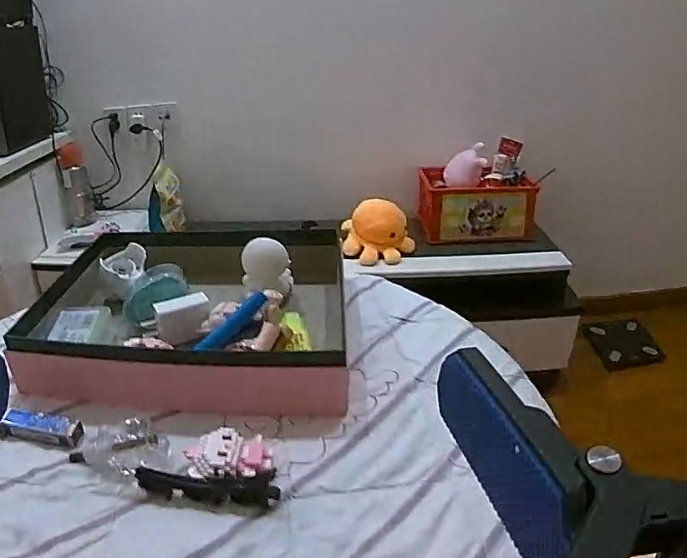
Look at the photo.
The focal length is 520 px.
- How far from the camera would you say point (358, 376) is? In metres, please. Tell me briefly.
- Maybe 0.42 metres.
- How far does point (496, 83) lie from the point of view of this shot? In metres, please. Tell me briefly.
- Around 1.42 metres.
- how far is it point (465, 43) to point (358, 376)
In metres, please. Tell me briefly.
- 1.25 metres
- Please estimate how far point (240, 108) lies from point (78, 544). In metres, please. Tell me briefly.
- Around 1.35 metres.
